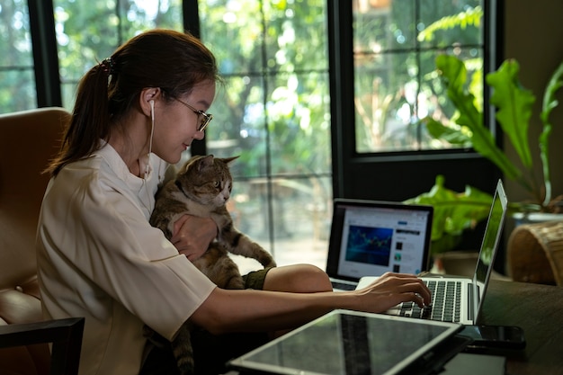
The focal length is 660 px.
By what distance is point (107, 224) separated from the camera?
1.29 meters

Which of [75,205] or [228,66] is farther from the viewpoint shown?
[228,66]

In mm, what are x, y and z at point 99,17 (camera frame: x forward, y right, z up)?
(3488, -958, 894)

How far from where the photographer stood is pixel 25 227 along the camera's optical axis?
5.95ft

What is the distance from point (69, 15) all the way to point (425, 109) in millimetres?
1973

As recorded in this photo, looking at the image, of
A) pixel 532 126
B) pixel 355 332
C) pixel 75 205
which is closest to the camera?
pixel 355 332

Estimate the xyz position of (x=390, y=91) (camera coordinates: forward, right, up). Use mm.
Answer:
(3654, 602, 530)

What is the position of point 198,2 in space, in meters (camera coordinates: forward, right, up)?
(3.49, -0.44, 0.98)

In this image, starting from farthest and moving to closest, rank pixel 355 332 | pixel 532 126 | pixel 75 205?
1. pixel 532 126
2. pixel 75 205
3. pixel 355 332

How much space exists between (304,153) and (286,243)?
1.71ft

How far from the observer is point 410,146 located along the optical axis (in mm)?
3688

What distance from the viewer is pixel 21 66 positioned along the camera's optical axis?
350 cm

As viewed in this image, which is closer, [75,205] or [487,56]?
[75,205]

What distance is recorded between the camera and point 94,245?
1.31m

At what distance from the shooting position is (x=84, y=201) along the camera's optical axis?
1.31 metres

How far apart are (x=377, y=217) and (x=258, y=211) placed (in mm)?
1760

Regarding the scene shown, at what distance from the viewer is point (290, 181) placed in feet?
12.2

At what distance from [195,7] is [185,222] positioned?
2.03 metres

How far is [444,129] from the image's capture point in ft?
11.1

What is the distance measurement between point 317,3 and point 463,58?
86 cm

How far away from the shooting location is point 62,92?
11.6 ft

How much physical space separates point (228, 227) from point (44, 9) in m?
2.17

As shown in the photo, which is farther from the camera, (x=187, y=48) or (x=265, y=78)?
(x=265, y=78)
